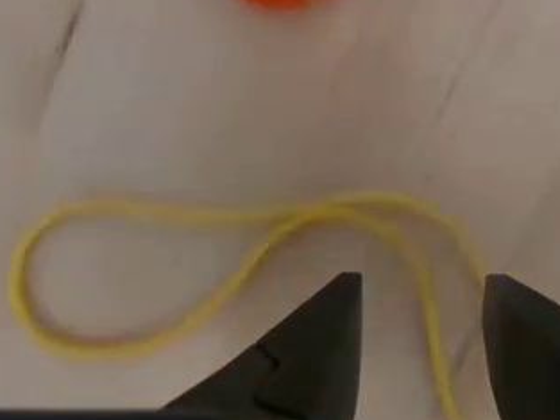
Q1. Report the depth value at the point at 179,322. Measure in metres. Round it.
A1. Its depth is about 0.12 metres.

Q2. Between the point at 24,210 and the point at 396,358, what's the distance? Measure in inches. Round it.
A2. I'd say 3 inches.

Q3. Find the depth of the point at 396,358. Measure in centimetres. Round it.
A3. Looks like 12 centimetres.

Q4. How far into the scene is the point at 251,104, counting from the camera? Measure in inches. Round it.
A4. The point at 251,104 sits about 4 inches away.

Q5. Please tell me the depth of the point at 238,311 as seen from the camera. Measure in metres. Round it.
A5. Its depth is about 0.12 metres.

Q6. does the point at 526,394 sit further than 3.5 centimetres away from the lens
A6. Yes.

